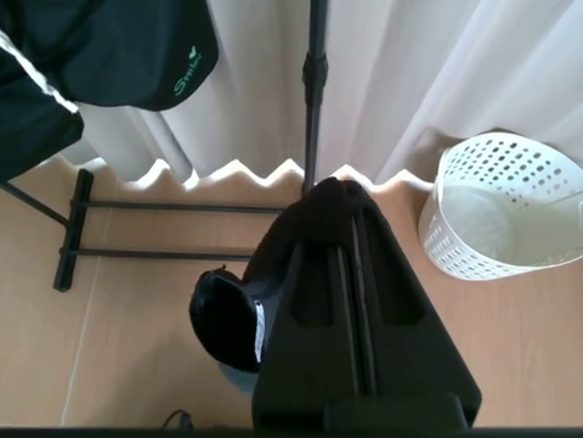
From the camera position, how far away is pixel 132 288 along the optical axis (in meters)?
1.265

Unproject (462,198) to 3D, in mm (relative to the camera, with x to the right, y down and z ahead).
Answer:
(579, -68, 1310)

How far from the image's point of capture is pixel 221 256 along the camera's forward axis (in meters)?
1.284

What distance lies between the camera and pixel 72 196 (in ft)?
4.471

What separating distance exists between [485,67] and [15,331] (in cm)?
146.3

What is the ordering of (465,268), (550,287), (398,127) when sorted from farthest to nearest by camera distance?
1. (550,287)
2. (465,268)
3. (398,127)

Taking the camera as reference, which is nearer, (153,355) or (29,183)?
(153,355)

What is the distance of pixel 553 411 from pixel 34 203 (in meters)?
1.604

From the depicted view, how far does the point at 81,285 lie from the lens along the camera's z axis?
4.167 feet

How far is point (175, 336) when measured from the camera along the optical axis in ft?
3.991

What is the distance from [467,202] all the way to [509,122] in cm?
36.1

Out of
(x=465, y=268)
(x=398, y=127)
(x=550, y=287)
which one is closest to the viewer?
(x=398, y=127)

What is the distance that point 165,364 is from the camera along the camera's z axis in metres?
1.192

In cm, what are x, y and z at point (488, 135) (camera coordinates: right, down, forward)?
(54.9, -23.1, 106.9)

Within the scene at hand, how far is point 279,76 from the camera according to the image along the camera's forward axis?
0.923m

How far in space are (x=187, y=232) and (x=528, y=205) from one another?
3.603 ft

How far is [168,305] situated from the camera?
4.088ft

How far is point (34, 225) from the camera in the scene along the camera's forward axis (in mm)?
1337

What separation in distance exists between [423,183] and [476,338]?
533mm

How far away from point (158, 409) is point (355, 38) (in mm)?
1104

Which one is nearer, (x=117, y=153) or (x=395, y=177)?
(x=117, y=153)

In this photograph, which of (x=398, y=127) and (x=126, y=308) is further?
(x=126, y=308)

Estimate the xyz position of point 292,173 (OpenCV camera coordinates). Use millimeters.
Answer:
(6, -159, 1388)
